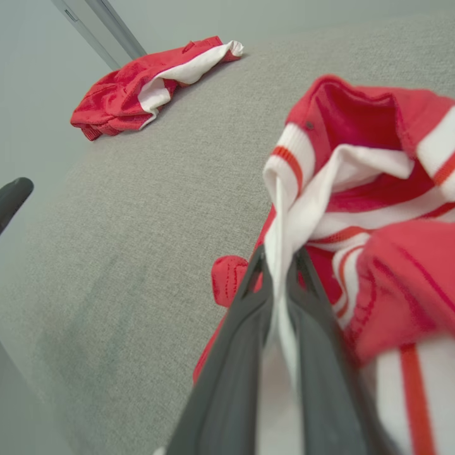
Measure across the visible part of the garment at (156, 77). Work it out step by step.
Actual span ≈ 24.6 cm
Edges: (82, 131), (215, 36)
Span in pixels = √((215 − 82)² + (131 − 36)²) = 163 px
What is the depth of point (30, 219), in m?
0.44
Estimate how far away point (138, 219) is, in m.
0.30
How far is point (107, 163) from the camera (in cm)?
40.4
